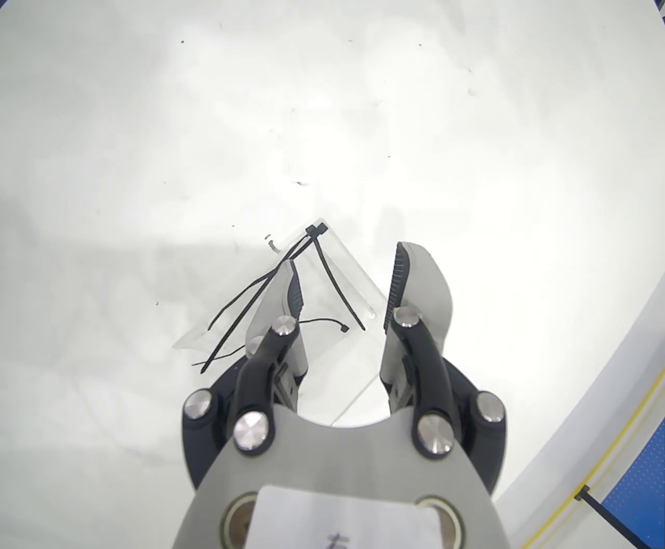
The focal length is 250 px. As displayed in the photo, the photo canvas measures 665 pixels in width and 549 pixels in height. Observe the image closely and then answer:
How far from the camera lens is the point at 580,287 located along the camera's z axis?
238 mm

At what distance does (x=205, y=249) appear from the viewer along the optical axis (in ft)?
0.513

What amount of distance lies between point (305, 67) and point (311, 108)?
0.025 metres

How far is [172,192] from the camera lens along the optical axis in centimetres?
14.6

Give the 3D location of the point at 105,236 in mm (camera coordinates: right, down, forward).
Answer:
(-143, -13, 142)

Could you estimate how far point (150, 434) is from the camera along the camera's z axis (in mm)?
169

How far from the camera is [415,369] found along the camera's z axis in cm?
6.6

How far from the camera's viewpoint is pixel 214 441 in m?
0.062

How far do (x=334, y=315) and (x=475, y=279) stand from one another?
12.3 cm

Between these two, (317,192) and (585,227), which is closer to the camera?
(317,192)

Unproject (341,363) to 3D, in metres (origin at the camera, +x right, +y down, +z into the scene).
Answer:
(0.005, 0.082, 0.192)

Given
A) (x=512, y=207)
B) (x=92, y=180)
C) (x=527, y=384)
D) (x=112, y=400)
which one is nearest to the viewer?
(x=92, y=180)

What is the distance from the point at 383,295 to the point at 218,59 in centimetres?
18.9

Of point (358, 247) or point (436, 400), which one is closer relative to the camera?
point (436, 400)

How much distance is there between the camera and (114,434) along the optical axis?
0.163 m

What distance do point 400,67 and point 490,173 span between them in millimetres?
105

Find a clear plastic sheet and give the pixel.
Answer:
[358, 284]

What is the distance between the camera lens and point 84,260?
14.1cm
